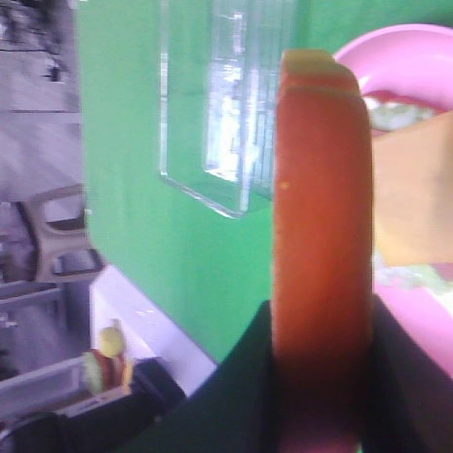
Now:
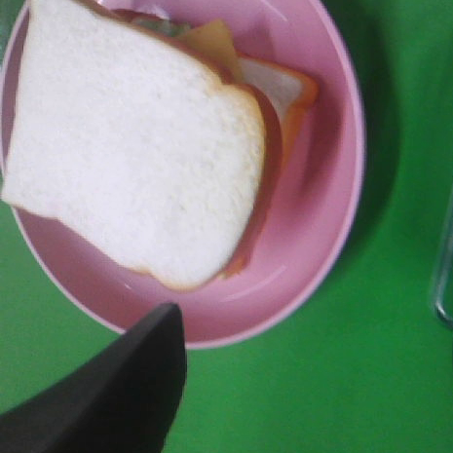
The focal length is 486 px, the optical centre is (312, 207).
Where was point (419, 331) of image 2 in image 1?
out of view
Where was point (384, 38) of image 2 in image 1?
out of view
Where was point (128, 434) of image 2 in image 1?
on the gripper
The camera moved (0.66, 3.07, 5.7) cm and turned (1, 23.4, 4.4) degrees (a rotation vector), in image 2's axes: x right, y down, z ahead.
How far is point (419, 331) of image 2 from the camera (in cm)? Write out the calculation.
In image 1: out of view, so can't triangulate
Estimated depth ≈ 23.2 cm
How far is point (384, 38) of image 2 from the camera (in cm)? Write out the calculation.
In image 1: out of view, so can't triangulate
Estimated depth ≈ 21.6 cm
